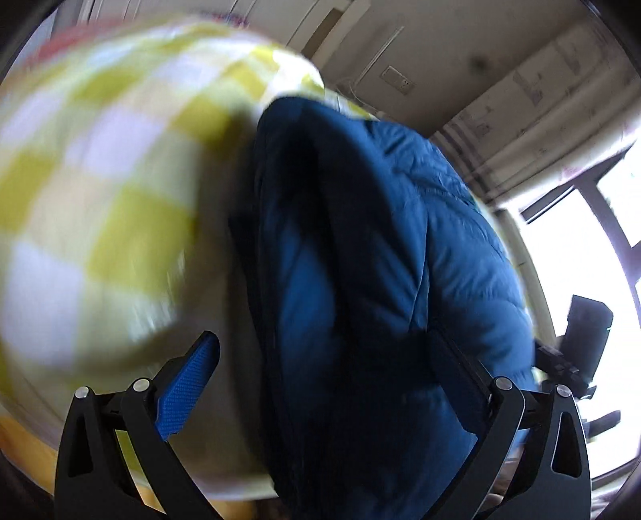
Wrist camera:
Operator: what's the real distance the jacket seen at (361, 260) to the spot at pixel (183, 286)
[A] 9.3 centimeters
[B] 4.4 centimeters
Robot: A
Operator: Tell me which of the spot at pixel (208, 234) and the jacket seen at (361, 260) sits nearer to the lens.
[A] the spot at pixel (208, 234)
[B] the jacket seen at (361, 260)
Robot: B
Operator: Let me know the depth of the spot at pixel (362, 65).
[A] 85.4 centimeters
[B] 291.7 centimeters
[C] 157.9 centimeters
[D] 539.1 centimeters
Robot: A
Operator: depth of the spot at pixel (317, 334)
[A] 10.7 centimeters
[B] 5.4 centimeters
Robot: A
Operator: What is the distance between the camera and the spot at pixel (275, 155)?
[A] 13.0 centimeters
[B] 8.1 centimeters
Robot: A
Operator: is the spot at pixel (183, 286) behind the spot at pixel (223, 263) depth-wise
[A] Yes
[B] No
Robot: B
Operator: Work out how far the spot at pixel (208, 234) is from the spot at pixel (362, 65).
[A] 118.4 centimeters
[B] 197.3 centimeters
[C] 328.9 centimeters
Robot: A
